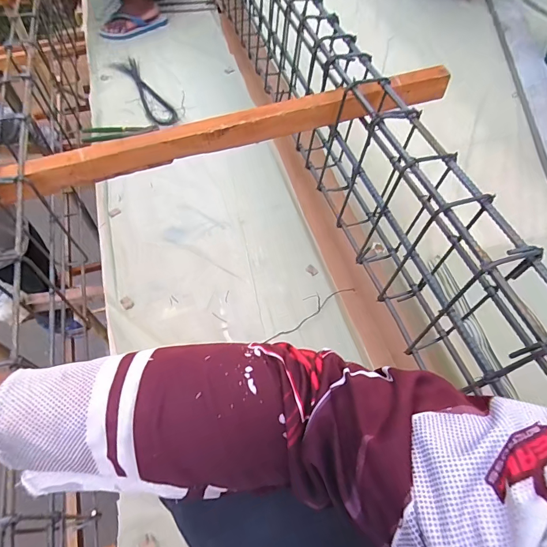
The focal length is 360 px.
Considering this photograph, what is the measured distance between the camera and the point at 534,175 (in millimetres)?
1053

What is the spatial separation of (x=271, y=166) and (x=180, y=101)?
0.465 metres

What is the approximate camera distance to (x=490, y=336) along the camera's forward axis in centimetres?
73.3

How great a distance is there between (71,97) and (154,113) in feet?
1.148

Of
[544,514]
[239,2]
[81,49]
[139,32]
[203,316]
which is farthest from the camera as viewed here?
[81,49]

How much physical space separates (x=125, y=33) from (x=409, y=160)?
1.481 m

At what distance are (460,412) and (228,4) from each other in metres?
1.668

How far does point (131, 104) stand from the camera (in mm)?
1217

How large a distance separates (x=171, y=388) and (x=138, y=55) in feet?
5.160

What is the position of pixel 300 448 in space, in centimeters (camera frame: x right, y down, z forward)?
(1.7, 10.5, 21.8)

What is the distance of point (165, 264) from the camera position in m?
0.867

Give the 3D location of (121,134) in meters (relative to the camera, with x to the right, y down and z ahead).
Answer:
(-0.478, -0.437, 1.137)

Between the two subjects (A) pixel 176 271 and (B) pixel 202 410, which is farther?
(A) pixel 176 271

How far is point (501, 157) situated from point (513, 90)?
415mm

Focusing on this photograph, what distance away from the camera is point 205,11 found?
1676 mm

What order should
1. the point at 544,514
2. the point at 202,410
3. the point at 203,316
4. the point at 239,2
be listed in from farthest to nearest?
the point at 239,2 → the point at 203,316 → the point at 202,410 → the point at 544,514

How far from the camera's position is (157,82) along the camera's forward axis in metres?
1.322

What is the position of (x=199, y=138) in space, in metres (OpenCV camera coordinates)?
(-0.151, -0.274, 0.735)

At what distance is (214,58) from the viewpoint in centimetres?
145.2

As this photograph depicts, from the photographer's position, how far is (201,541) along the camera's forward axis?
0.936 ft

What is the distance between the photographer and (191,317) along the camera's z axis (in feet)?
2.593

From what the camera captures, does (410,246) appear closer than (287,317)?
Yes

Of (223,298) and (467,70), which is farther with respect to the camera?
(467,70)
